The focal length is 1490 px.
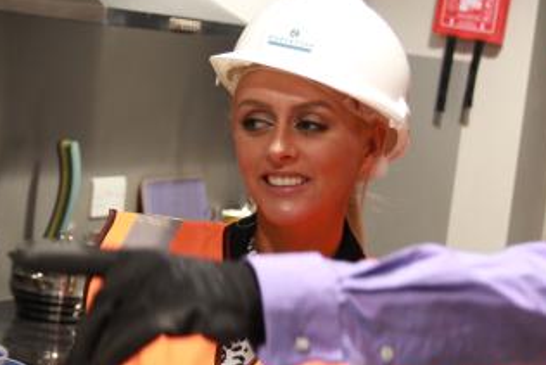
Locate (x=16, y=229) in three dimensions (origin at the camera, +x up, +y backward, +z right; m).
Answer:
(-0.10, -3.09, -0.53)

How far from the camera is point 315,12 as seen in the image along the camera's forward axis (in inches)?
72.0

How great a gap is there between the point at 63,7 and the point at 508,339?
1571mm

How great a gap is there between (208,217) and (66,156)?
731mm

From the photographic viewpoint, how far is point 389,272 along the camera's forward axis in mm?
1017

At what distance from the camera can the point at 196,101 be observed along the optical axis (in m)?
3.77

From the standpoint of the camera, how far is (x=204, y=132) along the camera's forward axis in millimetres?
3808

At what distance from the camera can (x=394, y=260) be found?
102 cm

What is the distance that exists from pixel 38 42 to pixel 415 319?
220 cm

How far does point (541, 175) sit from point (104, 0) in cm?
210

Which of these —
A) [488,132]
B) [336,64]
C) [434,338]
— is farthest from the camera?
[488,132]

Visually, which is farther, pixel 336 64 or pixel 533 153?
pixel 533 153

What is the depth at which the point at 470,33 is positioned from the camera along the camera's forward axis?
391cm

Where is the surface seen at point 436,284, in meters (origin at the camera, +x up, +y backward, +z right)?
(-0.07, -1.00, 0.11)

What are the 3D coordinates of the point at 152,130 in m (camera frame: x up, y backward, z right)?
(0.12, -3.56, -0.29)

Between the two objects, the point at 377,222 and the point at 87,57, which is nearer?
the point at 87,57

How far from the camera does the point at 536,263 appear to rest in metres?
1.03

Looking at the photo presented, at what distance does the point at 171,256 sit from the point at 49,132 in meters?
2.24

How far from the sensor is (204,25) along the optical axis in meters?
2.75

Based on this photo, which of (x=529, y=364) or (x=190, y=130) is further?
(x=190, y=130)

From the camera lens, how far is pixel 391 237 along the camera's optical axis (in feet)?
13.3

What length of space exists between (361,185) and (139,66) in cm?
159

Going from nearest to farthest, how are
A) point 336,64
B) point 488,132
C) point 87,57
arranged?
point 336,64
point 87,57
point 488,132
